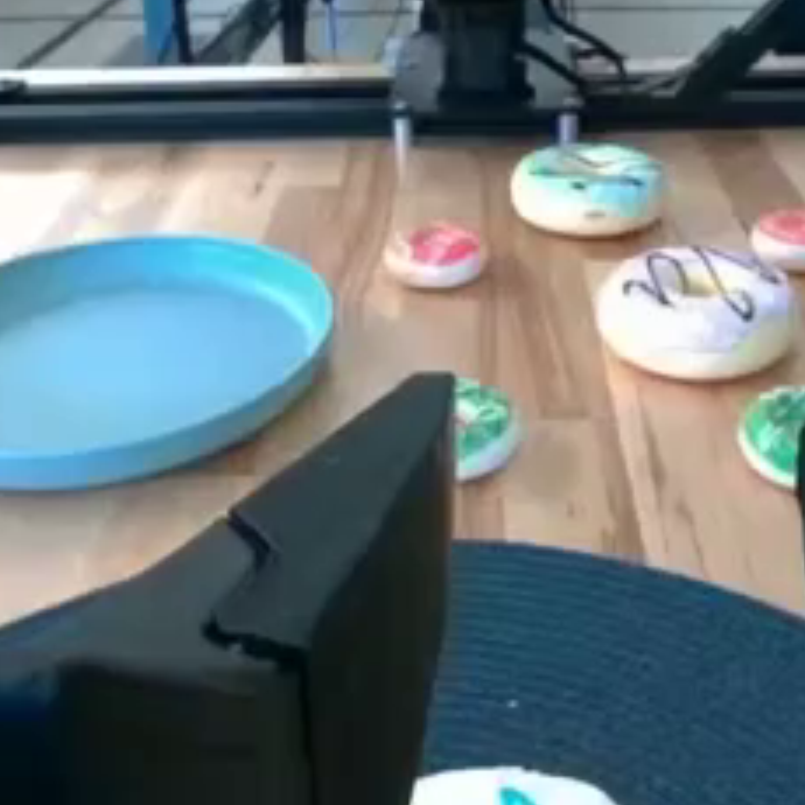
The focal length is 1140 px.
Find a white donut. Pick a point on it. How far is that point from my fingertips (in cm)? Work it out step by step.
Where the fingertips would meet: pixel (647, 438), depth ≈ 11.0 cm
White donut: pixel (694, 306), depth ≈ 46.4 cm
Ahead = object depth − fingertip depth = 46.4 − 11.0 = 35.4 cm
Right of the fingertips ≈ 5.2 cm
Down from the fingertips ≈ 0.8 cm
Distance = √(ahead² + right² + down²) = √(35.4² + 5.2² + 0.8²) = 35.8 cm
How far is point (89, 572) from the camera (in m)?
0.36
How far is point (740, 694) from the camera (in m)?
0.31
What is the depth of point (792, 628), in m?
0.33
